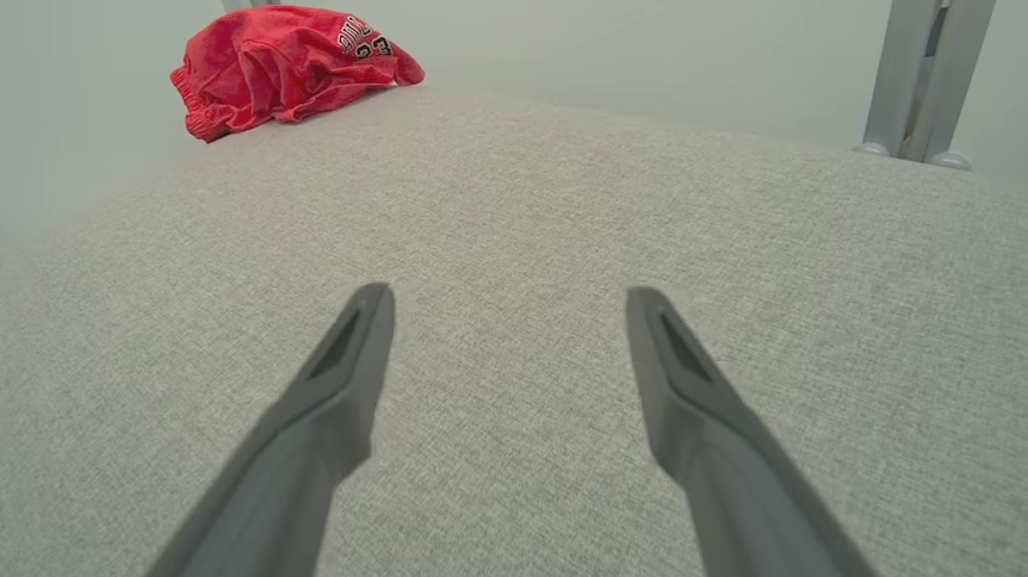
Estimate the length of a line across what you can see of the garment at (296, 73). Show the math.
Real size ≈ 10.4 cm
Opposite edges: (274, 4), (310, 115)
Size in the image = √((310 − 274)² + (115 − 4)²) = 117 px
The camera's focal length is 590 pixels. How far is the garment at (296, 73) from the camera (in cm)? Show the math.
Depth = focal length × real size ÷ size in the image = 590 × 10.4 ÷ 117 = 52.4 cm
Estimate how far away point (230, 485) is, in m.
0.068
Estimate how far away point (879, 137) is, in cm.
59.2
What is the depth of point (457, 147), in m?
0.423
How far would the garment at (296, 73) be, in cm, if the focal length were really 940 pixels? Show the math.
Depth = focal length × real size ÷ size in the image = 940 × 10.4 ÷ 117 = 83.6 cm
